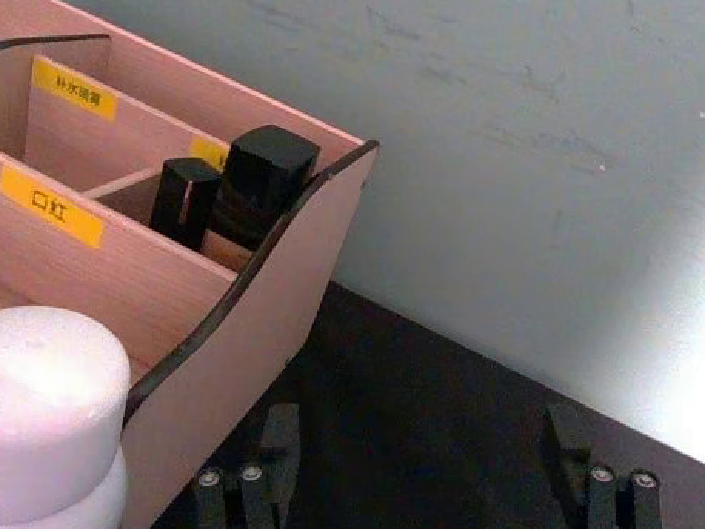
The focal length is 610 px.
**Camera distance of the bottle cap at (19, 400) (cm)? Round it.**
11 centimeters.

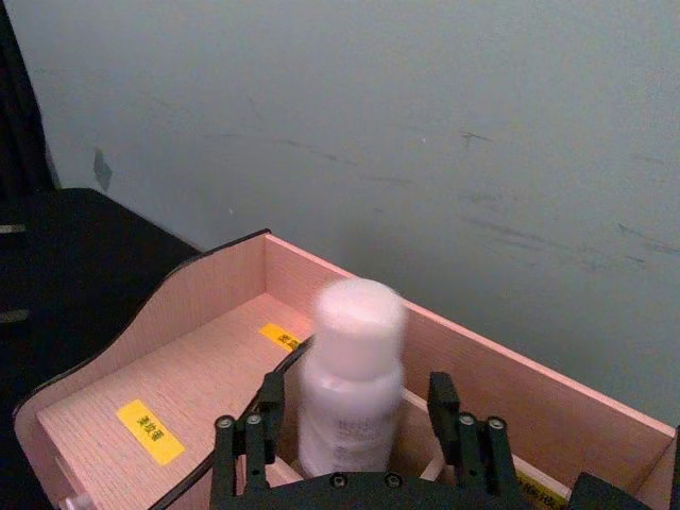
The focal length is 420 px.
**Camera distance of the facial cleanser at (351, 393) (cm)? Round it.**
16 centimeters.

